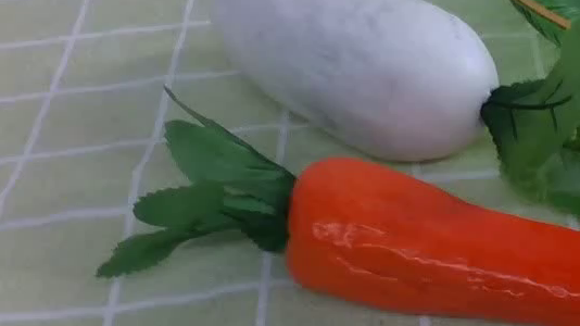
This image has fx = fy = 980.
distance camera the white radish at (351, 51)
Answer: Roughly 303 mm.
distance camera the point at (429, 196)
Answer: Roughly 272 mm.
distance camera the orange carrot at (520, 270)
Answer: Roughly 251 mm.
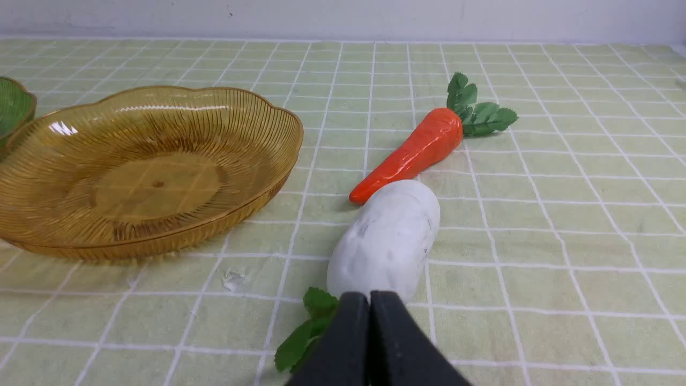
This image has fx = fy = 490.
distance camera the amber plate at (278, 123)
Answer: Roughly 447 mm.
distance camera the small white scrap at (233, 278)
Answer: Roughly 327 mm.
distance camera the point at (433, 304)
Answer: Roughly 308 mm.
